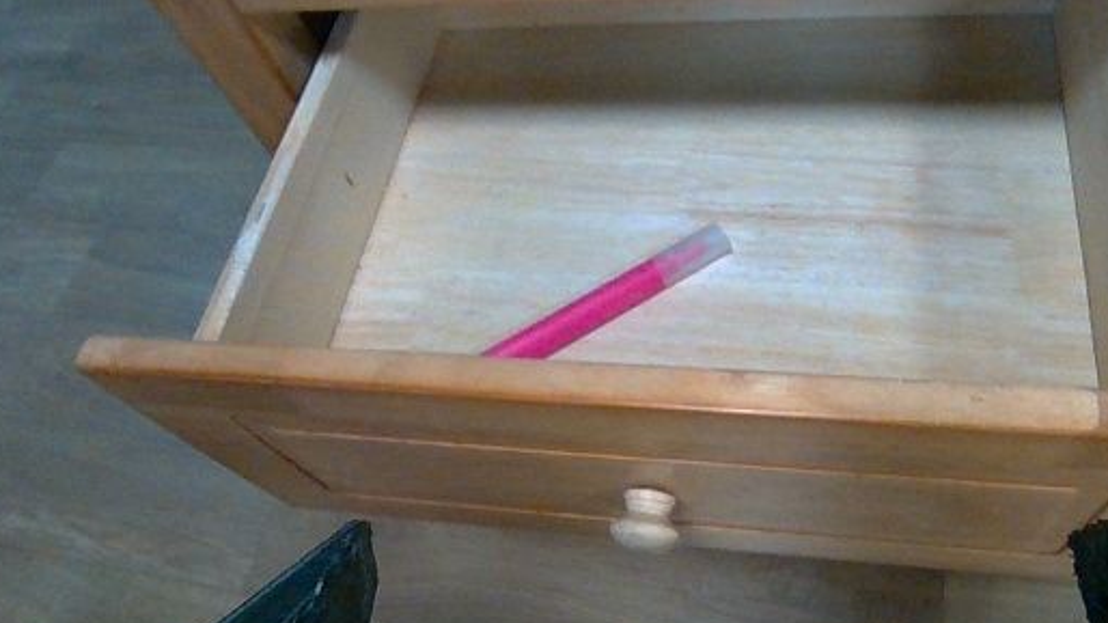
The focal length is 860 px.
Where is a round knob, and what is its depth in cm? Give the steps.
Position in the image: (647, 533)
Opposite edges: (644, 488), (644, 550)
Size in the image = 550 - 488 = 62 px
True size ~ 2.1 cm
Depth = focal length * true size / size in the image = 860 * 2.1 / 62 = 29.1 cm
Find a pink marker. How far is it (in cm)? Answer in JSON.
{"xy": [656, 274], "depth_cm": 37.9}
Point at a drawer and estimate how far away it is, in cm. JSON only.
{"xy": [938, 363], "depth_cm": 34.8}
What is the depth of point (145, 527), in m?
0.71
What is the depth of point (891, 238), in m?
0.38
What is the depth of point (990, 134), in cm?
39.8
